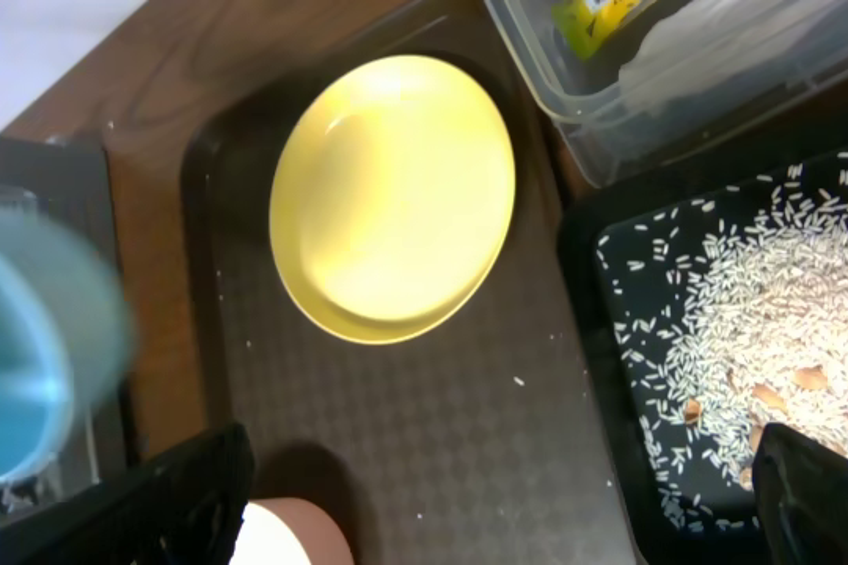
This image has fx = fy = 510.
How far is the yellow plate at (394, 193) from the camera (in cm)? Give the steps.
Physical size ≈ 18.4 cm
Edges: (392, 57), (392, 341)
Size in pixels = 341 − 57 = 284 px
Depth = focal length × physical size / size in pixels = 510 × 18.4 / 284 = 33.0 cm
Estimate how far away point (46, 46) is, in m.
0.487
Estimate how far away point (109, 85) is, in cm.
48.6
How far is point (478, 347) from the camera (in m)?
0.305
